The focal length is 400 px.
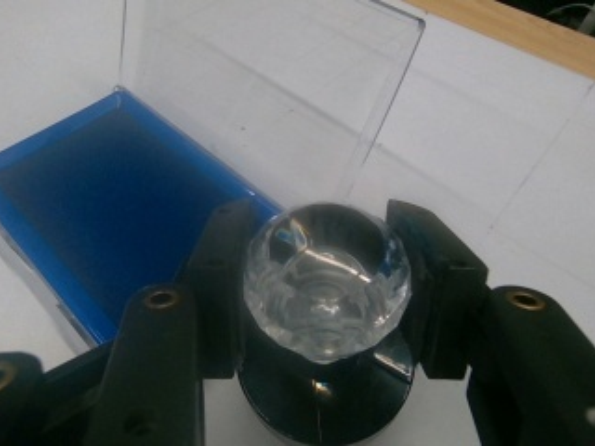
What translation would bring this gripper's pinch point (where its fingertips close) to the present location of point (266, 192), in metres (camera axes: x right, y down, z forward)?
(-0.020, -0.023, 0.079)

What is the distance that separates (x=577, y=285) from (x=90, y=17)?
0.327 m

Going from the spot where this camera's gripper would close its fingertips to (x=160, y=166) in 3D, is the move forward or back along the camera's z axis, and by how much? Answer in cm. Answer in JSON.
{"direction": "forward", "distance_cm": 6.6}

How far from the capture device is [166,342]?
0.061 metres

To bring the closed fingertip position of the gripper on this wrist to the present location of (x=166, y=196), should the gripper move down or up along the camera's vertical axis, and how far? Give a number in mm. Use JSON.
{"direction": "up", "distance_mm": 20}

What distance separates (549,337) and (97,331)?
0.422 ft

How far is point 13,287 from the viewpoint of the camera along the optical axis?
157 millimetres

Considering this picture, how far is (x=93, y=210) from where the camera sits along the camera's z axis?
16.3 cm

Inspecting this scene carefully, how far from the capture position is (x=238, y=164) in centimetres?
20.2

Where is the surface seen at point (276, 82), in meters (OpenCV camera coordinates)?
(-0.013, -0.084, 0.241)

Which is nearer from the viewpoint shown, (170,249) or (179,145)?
(170,249)

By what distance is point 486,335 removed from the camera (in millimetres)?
71

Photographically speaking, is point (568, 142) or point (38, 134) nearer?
point (38, 134)

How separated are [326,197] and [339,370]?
11.1cm

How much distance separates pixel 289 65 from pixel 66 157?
0.141 m

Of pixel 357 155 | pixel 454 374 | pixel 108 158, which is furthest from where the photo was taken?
pixel 357 155

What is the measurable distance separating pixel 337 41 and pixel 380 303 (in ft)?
0.771

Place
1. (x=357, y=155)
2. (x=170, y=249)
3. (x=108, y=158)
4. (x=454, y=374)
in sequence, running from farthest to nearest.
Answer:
1. (x=357, y=155)
2. (x=108, y=158)
3. (x=170, y=249)
4. (x=454, y=374)

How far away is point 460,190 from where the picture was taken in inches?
7.83

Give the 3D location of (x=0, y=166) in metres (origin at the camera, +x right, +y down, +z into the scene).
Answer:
(-0.131, -0.025, 0.173)

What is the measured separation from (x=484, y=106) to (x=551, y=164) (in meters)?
0.051

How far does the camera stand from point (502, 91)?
9.71 inches

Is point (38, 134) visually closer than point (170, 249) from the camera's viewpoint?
No

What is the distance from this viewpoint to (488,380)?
0.230 feet

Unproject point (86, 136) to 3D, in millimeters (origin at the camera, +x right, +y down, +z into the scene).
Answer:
(-100, -41, 187)

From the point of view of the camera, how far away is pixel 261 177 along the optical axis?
0.647 ft

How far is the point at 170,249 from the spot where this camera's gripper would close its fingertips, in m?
0.069
